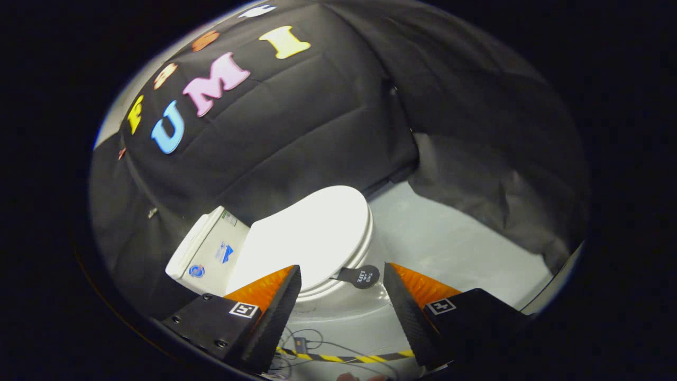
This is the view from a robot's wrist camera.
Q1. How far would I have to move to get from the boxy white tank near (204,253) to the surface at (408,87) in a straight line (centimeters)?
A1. Approx. 104.4 cm

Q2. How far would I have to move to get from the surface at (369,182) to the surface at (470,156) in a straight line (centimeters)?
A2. Approx. 52.6 cm

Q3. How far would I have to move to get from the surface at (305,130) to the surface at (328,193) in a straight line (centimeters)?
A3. Approx. 41.3 cm

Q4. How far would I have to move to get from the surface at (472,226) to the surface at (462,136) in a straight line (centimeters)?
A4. Approx. 46.9 cm

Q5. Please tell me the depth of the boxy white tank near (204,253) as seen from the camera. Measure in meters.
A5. Approx. 0.354 m

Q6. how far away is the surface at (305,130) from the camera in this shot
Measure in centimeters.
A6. Approx. 69.8 cm

